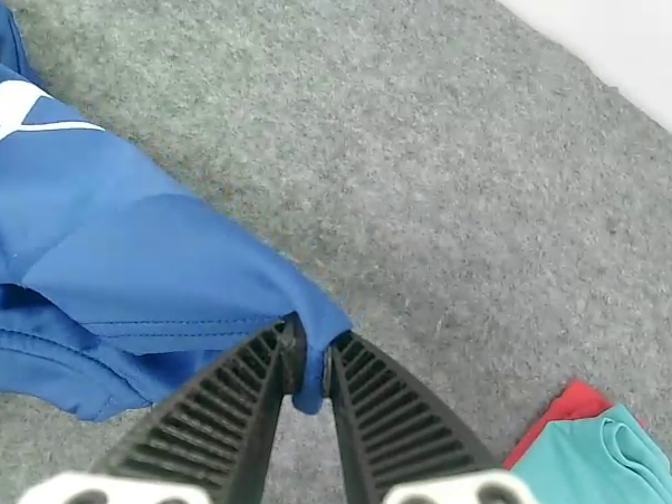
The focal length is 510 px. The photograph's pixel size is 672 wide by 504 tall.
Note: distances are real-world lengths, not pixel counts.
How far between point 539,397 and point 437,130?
188 mm

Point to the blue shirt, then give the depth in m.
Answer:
(127, 259), 0.150 m

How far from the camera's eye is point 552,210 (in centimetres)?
36.1

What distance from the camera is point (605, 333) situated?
354mm

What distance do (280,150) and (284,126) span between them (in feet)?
0.05

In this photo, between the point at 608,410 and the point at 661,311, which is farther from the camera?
the point at 661,311

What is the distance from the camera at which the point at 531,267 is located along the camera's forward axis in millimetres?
346

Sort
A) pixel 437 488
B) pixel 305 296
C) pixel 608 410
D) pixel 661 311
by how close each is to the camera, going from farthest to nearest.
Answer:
pixel 661 311 > pixel 608 410 > pixel 305 296 > pixel 437 488

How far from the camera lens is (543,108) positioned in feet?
1.24

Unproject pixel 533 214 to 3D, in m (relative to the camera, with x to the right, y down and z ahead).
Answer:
(0.138, -0.027, 0.356)

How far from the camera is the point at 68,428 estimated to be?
249 millimetres

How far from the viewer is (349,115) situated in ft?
1.08

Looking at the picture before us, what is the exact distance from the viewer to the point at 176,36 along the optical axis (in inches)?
12.32

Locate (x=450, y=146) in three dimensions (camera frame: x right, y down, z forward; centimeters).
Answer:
(7.9, -7.2, 34.7)

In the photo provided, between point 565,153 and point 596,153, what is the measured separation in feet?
0.10

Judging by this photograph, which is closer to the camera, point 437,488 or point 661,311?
point 437,488

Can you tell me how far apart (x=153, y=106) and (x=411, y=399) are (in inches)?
10.14

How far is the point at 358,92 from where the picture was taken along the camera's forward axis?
336mm
